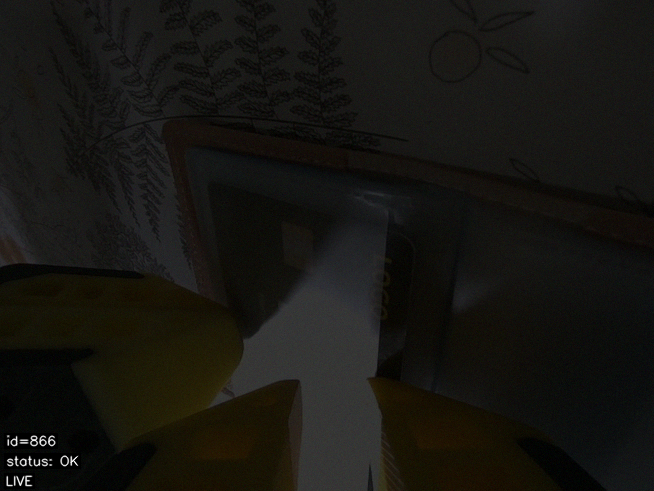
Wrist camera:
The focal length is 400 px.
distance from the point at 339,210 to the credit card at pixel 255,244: 30 mm.
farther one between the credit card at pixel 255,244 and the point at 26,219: The point at 26,219.
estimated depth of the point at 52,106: 158 mm.
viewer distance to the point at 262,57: 87 mm.
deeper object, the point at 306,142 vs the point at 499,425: The point at 306,142.
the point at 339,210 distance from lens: 82 mm.
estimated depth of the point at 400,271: 79 mm.
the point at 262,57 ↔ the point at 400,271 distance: 55 mm.
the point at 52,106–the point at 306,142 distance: 131 mm.
